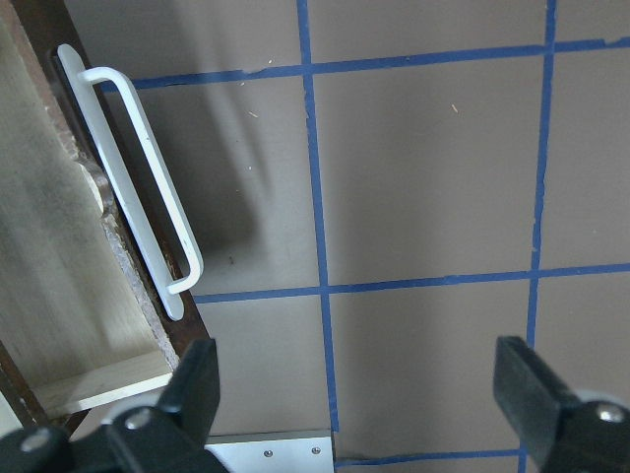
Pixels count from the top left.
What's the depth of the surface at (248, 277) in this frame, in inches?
20.3 in
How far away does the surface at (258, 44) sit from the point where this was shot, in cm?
44.4 cm
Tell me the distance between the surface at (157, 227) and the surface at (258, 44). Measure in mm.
212 mm
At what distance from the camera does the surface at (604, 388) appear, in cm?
56.3 cm
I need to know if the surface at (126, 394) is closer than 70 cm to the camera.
yes
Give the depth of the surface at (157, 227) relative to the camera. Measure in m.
0.347 m
